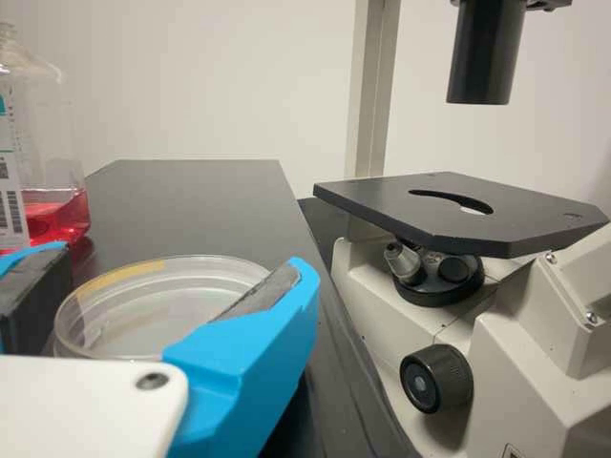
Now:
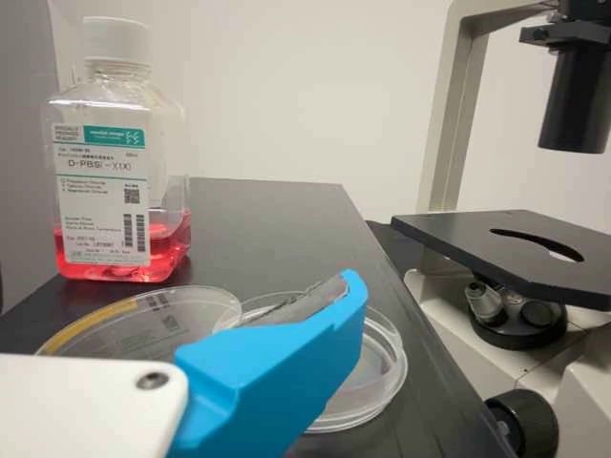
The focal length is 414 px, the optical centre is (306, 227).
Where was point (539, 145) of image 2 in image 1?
[448, 100]
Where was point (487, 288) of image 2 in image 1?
[404, 248]
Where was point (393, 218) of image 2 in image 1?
[315, 185]
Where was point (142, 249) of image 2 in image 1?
[19, 230]
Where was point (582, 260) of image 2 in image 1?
[492, 212]
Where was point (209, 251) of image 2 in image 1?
[114, 231]
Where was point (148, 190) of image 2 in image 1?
[18, 163]
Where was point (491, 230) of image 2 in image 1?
[409, 191]
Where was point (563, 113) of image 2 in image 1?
[466, 66]
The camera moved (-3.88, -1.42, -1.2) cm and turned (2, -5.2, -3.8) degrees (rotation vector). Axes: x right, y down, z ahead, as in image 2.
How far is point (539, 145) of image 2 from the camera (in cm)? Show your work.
In image 1: (448, 100)
Lens distortion: small
Without the rotation = (448, 100) rotated by (-2, 5.2, 3.8) degrees = (498, 122)
Disparity in x = 498 - 539 = -41 px
Pixels from centre = 498 - 306 = 192 px
Depth = (focal length · move right - pixels from centre · move ahead) / disparity = (414 · (-3.88) - 192 · (-1.2)) / (-41) = (-1606.32 - (-230.4)) / (-41) = -1375.92 / (-41) = 33.6 cm
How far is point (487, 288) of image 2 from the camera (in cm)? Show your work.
In image 1: (404, 248)
Lens distortion: small
Without the rotation = (404, 248) rotated by (-2, 5.2, 3.8) degrees = (443, 271)
Disparity in x = 443 - 487 = -44 px
Pixels from centre = 443 - 306 = 137 px
Depth = (focal length · move right - pixels from centre · move ahead) / disparity = (414 · (-3.88) - 137 · (-1.2)) / (-44) = (-1606.32 - (-164.4)) / (-44) = -1441.92 / (-44) = 32.8 cm
